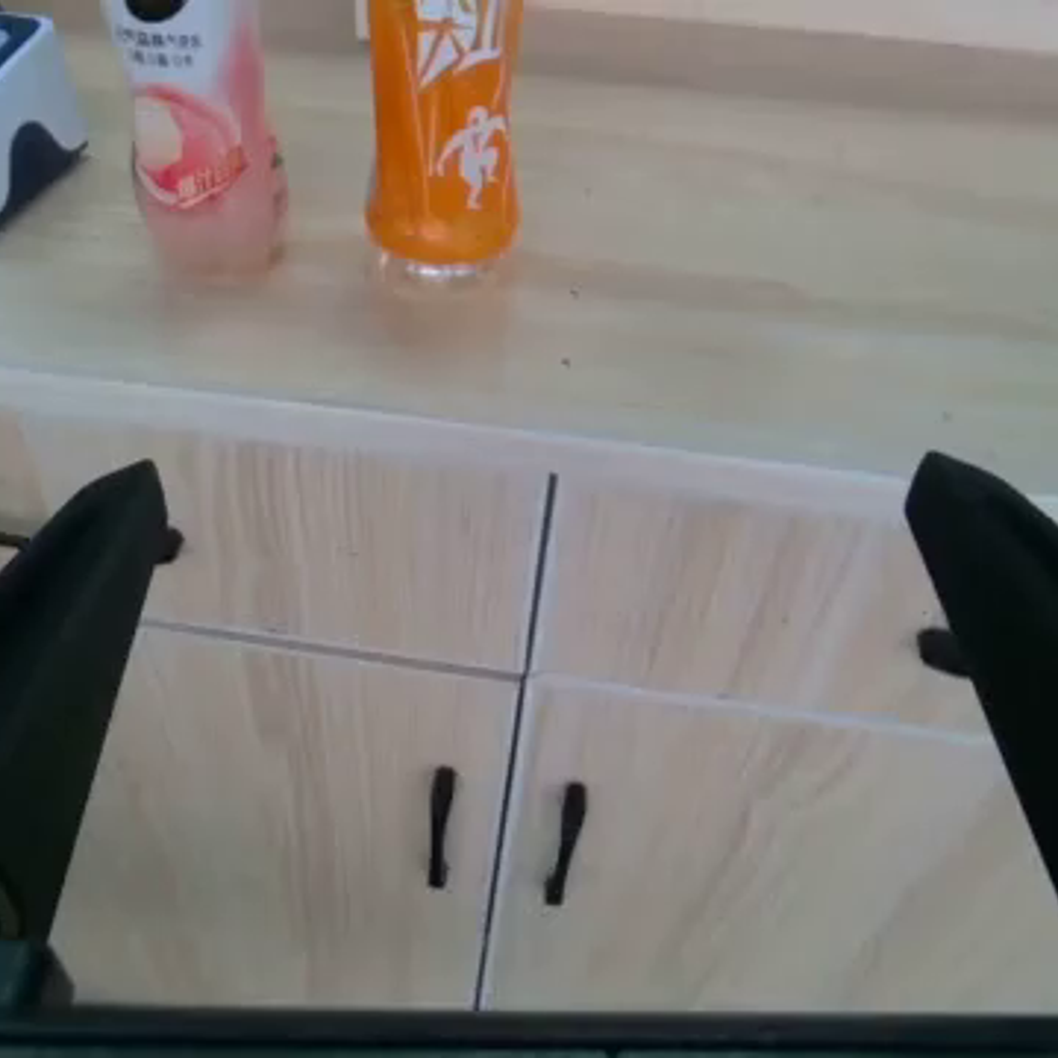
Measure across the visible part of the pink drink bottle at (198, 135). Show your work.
True size ≈ 5.6 cm
Opposite edges: (134, 146), (271, 124)
Apparent size = √((271 − 134)² + (146 − 124)²) = 139 px
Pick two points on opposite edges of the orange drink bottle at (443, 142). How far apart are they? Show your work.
True size ≈ 5.7 cm
Opposite edges: (374, 142), (512, 142)
Apparent size = 512 − 374 = 138 px
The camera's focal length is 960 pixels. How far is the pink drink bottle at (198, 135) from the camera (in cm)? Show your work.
Depth = focal length × true size / apparent size = 960 × 5.6 / 139 = 38.7 cm
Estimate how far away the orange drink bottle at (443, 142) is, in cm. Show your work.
Depth = focal length × true size / apparent size = 960 × 5.7 / 138 = 39.7 cm
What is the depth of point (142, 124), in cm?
38.5
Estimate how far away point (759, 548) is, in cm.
39.0
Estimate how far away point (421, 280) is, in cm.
42.1
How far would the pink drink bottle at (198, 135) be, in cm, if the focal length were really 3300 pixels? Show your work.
Depth = focal length × true size / apparent size = 3300 × 5.6 / 139 = 132.9 cm
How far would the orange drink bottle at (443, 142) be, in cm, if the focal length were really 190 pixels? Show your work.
Depth = focal length × true size / apparent size = 190 × 5.7 / 138 = 7.8 cm
